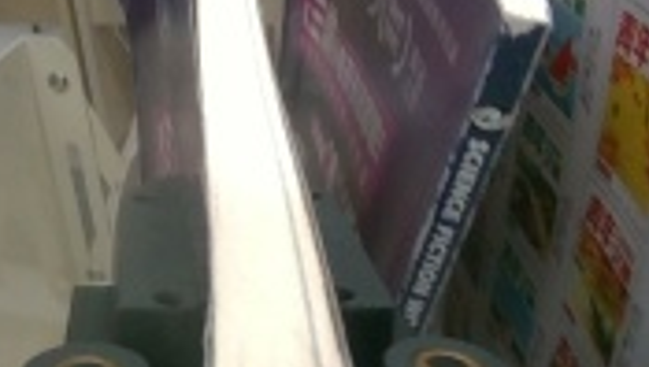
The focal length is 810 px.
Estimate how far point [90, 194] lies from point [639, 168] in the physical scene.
Approx. 284 mm
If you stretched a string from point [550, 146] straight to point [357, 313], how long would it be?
Approx. 108 mm
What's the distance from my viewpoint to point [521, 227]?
Approx. 201 mm
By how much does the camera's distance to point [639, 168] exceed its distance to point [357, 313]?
Approx. 62 mm
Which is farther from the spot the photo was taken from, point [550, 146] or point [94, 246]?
Point [94, 246]
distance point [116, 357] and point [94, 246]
Approx. 340 mm
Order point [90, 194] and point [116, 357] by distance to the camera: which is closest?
Point [116, 357]
